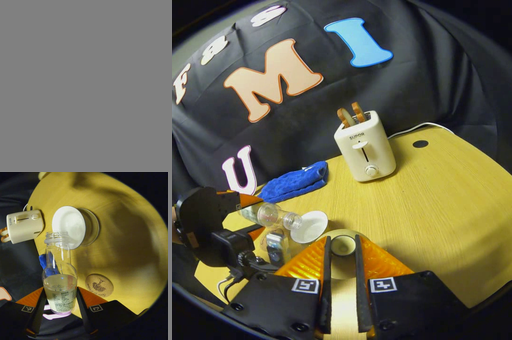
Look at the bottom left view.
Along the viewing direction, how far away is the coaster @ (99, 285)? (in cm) ~19 centimetres
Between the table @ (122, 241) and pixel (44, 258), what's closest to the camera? the table @ (122, 241)
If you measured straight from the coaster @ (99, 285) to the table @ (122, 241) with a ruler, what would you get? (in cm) ~14 centimetres
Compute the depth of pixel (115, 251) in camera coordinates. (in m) ~0.14 metres
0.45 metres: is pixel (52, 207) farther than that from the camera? no
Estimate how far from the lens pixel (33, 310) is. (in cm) ~5 centimetres
